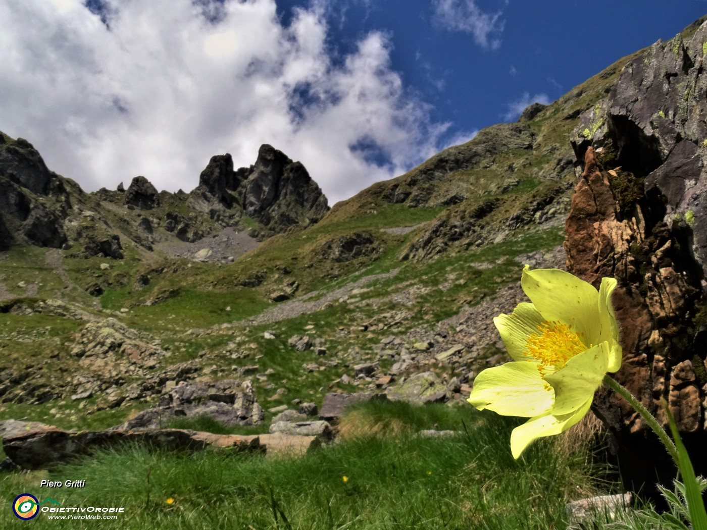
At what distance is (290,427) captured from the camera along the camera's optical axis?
28.0ft

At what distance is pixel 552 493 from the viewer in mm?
3004

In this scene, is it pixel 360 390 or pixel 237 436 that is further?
pixel 360 390

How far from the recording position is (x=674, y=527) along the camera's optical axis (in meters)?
1.49

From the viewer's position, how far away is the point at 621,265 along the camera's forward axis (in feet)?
10.4

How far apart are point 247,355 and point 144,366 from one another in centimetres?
403

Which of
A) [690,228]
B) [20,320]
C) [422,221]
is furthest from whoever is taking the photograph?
[422,221]

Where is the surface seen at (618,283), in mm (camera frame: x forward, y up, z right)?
(3086, -149, 2091)

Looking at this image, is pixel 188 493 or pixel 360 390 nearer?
pixel 188 493

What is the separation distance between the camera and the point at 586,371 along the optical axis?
1.32 metres

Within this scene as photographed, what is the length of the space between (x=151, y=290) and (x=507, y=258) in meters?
46.3

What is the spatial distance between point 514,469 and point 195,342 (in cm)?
1754

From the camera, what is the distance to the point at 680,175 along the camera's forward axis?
2.94 meters

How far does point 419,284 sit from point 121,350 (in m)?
16.3

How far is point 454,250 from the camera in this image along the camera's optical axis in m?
33.6

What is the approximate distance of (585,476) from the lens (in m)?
3.24

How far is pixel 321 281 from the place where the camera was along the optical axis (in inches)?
1694

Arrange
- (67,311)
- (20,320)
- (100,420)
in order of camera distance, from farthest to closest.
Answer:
(67,311), (20,320), (100,420)

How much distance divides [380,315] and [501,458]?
17.3 m

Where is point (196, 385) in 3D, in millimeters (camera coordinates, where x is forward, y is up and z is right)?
(12758, -3923, -5107)

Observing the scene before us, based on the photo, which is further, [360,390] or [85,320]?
[85,320]

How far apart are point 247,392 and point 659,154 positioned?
11.7 meters

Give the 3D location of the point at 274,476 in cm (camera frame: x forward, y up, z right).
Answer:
(426, -230, -85)
